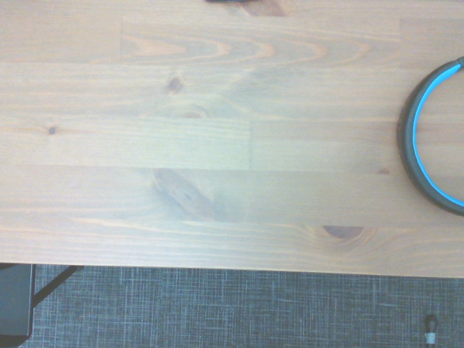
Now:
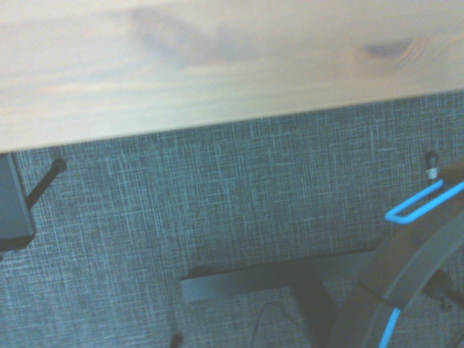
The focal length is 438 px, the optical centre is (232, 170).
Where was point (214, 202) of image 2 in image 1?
[210, 325]
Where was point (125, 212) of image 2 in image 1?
[123, 318]
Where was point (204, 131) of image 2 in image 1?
hidden
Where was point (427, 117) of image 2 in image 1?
[429, 280]
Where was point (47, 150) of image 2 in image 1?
hidden
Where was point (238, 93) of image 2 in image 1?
[220, 244]
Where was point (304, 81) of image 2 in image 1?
[273, 245]
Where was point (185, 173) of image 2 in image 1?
[188, 290]
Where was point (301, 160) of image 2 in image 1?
[301, 299]
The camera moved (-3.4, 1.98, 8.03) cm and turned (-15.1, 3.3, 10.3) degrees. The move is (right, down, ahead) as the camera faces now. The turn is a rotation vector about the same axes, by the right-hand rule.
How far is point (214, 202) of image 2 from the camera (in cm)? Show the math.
Match in image 1: (210, 325)
Lens distortion: small
Corrected for the turn = (210, 325) rotated by (15.1, -3.3, -10.3) degrees = (203, 208)
Parallax in x = 203 − 214 = -11 px
Pixels from centre = 203 − 232 = -29 px
Depth = (focal length × move right − pixels from centre × move ahead) ÷ parallax = (438 × (-3.4) − (-29) × 8.03) ÷ (-11) = (-1489.2 − (-232.87)) ÷ (-11) = -1256.33 ÷ (-11) = 114.2 cm
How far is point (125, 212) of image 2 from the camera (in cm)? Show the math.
Match in image 1: (123, 318)
Lens distortion: small
Corrected for the turn = (123, 318) rotated by (15.1, -3.3, -10.3) degrees = (120, 217)
Parallax in x = 120 − 125 = -5 px, too small to triangulate
Depth by eye ≈ 113.6 cm
